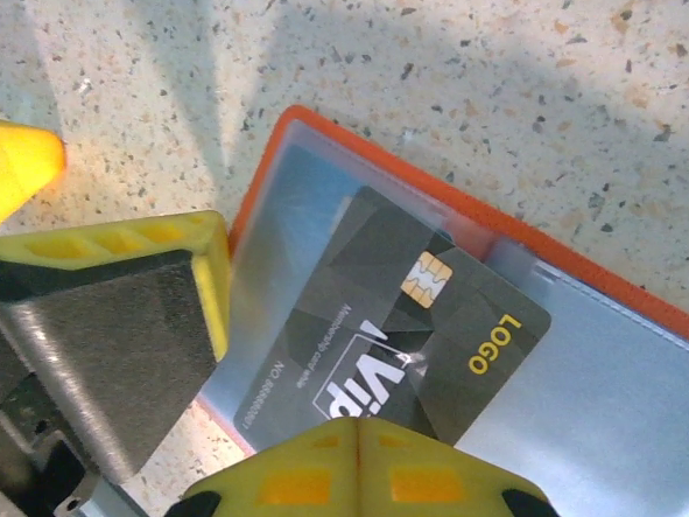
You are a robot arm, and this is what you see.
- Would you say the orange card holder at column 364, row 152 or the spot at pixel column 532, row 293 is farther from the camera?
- the orange card holder at column 364, row 152
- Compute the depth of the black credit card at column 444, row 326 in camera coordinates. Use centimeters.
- The black credit card at column 444, row 326 sits about 10.5 cm away.
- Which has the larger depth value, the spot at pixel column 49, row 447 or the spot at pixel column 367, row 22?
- My answer is the spot at pixel column 367, row 22.
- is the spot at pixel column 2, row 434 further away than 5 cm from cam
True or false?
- True
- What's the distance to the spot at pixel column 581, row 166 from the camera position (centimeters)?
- 10.0 cm, roughly.
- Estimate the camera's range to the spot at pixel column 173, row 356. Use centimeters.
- Close to 10.5 cm.
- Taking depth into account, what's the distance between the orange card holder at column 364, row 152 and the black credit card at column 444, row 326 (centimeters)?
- approx 5.0 cm
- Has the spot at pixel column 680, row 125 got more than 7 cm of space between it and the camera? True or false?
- True
